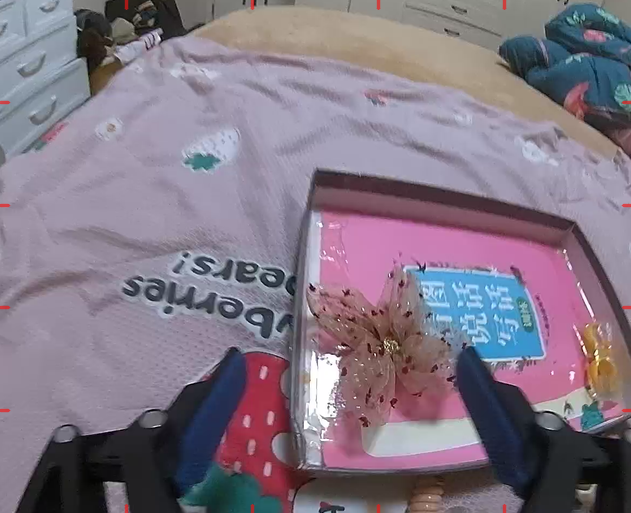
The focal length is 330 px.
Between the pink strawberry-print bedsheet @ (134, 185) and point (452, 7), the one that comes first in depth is the pink strawberry-print bedsheet @ (134, 185).
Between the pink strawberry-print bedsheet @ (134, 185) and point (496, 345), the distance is 34.4 centimeters.
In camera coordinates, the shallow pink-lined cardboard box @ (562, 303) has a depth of 25.9 centimeters.
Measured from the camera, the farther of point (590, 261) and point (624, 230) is point (624, 230).
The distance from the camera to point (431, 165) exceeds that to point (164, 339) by 15.8 centimeters.
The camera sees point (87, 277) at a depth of 21.5 centimeters.
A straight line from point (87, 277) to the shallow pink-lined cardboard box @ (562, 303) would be 42.2 centimeters long.
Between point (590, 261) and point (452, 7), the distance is 250.9 centimeters.
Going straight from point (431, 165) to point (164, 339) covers 32.1 centimeters.
